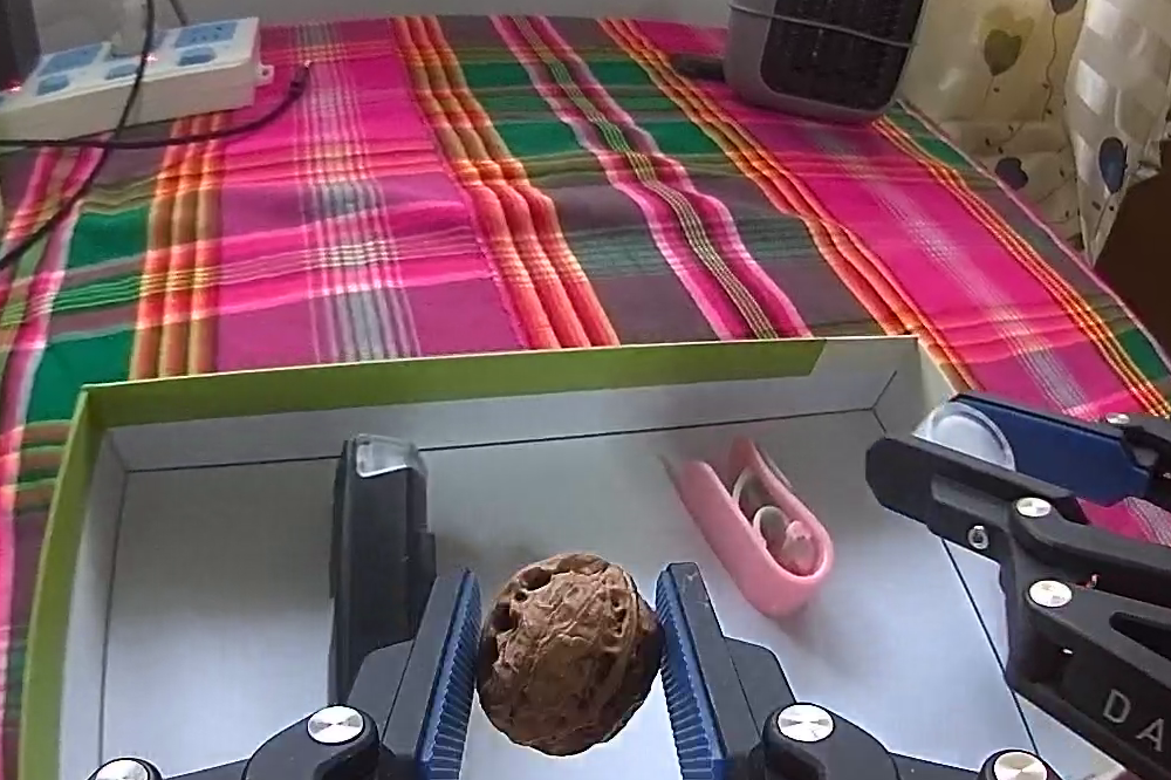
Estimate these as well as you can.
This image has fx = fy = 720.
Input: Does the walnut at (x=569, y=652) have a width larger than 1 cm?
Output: Yes.
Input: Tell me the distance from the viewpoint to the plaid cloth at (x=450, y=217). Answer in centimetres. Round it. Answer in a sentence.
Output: The depth of the plaid cloth at (x=450, y=217) is 27 cm.
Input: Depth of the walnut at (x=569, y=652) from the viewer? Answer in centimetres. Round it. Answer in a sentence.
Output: In this image, the depth of the walnut at (x=569, y=652) is roughly 10 cm.
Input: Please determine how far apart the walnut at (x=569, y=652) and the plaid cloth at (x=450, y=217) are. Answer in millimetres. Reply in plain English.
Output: Straight-line distance, the walnut at (x=569, y=652) to the plaid cloth at (x=450, y=217): 201 mm.
